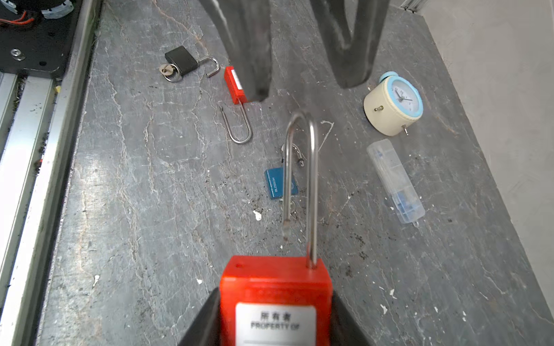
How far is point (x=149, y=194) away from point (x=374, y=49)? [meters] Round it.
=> about 0.25 m
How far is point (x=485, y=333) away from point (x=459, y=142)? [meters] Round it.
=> about 0.32 m
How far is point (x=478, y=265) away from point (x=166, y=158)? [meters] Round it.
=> about 0.50 m
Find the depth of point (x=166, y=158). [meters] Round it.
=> about 0.27 m
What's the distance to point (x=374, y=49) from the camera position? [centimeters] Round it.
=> about 9 cm
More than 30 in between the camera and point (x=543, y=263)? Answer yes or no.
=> no
